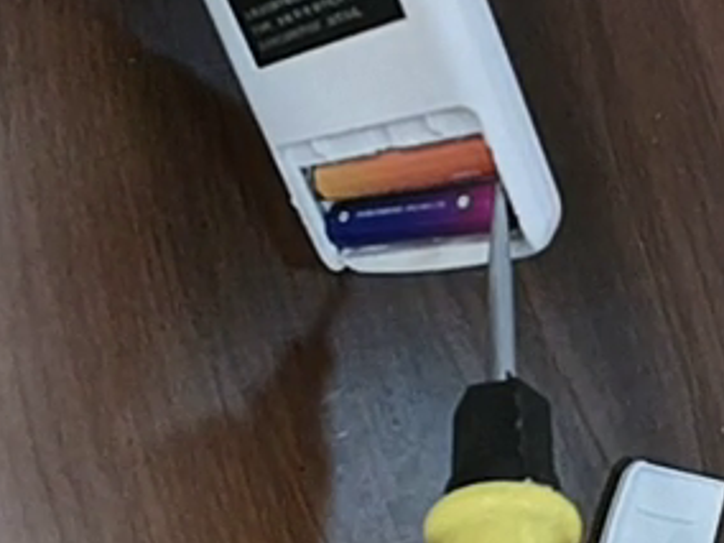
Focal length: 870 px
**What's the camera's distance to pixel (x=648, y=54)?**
0.244 m.

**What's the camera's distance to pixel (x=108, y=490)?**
0.205 m.

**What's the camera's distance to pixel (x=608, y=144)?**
0.237 m.

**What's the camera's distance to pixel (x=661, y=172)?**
0.239 m.

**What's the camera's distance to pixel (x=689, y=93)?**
0.244 m.

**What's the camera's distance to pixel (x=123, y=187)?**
0.216 m.

